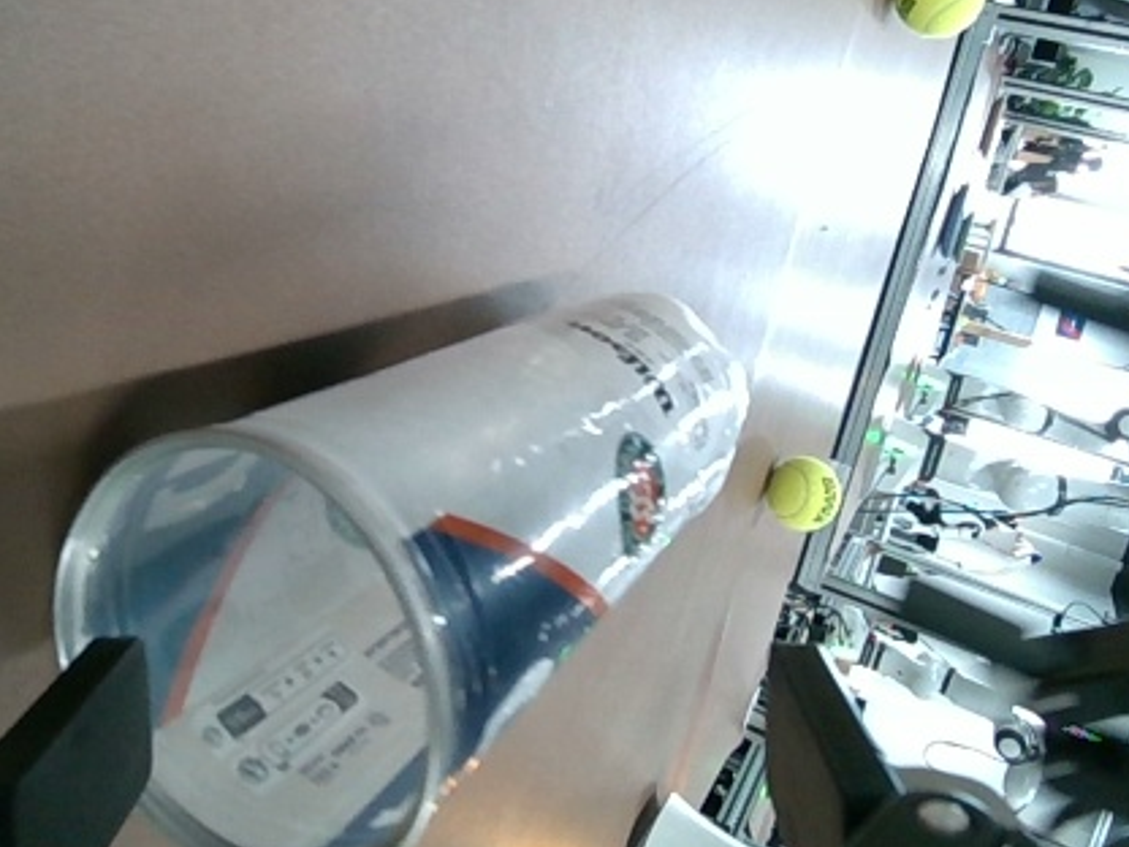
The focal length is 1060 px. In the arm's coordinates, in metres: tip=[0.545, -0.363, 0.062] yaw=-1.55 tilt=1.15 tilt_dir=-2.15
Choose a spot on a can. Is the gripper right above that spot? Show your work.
Can: at (343, 604)
Where the gripper would land: (458, 702)
Error right in the picture ≈ 0.019 m, after correcting for the viewing angle (in raw pixels, the point is left of the landing spot)
Error up in the picture ≈ -0.019 m, after correcting for the viewing angle (in raw pixels, the point is above the landing spot)
Picture right, in the arm's axes = (cos(yaw), sin(yaw)) = (cos(-1.55), sin(-1.55)) = (0.021, -1.000)
Picture up, in the arm's axes = (-sin(yaw), cos(yaw)) = (1.000, 0.021)
Move = error right · picture right + error up · picture up = 0.019 · (0.021, -1.000) + (-0.019) · (1.000, 0.021) = (-0.019, -0.019) m
Target = tip + move = (0.545, -0.363) + (-0.019, -0.019) = (0.526, -0.382) m
Distance to move = √((-0.019)² + (-0.019)²) = 0.027 m
Lined up (within 0.02 m)? 0.027 ≥ 0.02, so no
